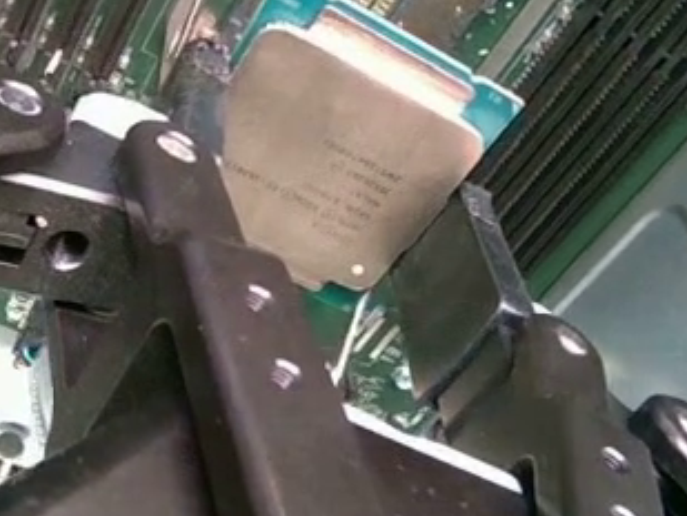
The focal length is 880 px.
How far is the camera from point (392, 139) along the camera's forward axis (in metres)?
0.143

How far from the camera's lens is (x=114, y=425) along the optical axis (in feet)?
0.253

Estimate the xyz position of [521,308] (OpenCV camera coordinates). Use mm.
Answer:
(26, 7, 131)

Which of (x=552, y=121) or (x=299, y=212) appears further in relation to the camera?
(x=552, y=121)

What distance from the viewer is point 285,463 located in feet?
0.233

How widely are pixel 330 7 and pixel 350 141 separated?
22 mm

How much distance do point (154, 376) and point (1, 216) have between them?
2.8 cm

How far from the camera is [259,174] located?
14.7 cm

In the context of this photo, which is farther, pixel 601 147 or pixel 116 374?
pixel 601 147

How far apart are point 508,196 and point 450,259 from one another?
0.094m

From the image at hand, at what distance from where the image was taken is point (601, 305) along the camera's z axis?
23.9 centimetres

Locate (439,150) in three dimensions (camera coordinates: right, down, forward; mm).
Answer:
(15, -18, 146)

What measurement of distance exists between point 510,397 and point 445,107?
0.049m

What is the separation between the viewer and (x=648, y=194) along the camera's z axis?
238mm

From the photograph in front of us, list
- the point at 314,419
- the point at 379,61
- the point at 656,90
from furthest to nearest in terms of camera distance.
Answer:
1. the point at 656,90
2. the point at 379,61
3. the point at 314,419

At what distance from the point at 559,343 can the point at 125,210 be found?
61 mm

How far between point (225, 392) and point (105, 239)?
37mm

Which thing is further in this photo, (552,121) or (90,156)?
(552,121)

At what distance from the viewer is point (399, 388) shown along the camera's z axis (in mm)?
278

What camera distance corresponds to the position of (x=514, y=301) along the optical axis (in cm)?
13.2

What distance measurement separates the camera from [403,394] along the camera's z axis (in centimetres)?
27.9

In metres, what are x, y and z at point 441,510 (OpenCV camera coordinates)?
(0.009, 0.024, 0.087)

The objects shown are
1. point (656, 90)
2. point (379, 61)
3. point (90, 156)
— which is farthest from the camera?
point (656, 90)
